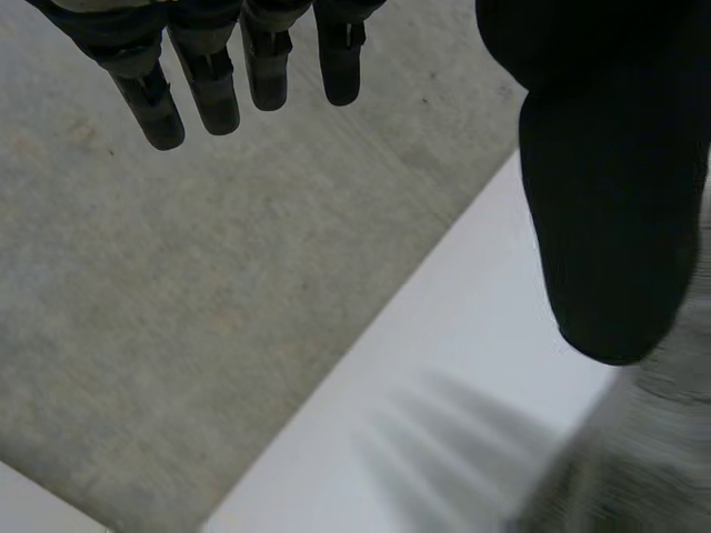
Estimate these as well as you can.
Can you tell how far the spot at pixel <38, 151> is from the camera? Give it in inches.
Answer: About 18.8 inches from the camera.
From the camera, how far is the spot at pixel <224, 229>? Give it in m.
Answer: Approximately 0.538 metres.
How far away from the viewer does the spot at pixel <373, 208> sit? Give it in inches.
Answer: Approximately 23.5 inches.
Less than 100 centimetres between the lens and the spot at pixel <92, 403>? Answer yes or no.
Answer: yes
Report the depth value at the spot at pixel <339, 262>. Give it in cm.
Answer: The camera is 58.3 centimetres from the spot at pixel <339, 262>.
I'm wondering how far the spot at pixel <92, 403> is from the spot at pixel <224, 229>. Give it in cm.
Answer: Around 25.2 centimetres, point to point.
